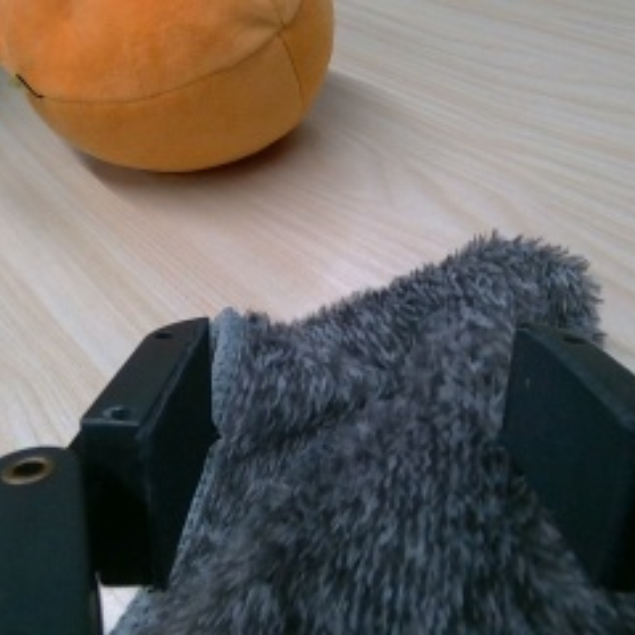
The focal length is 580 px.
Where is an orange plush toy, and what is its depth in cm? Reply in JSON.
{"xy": [170, 83], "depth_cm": 20.3}
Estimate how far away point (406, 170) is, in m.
0.25
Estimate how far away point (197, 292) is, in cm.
21.1
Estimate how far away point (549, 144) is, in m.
0.25
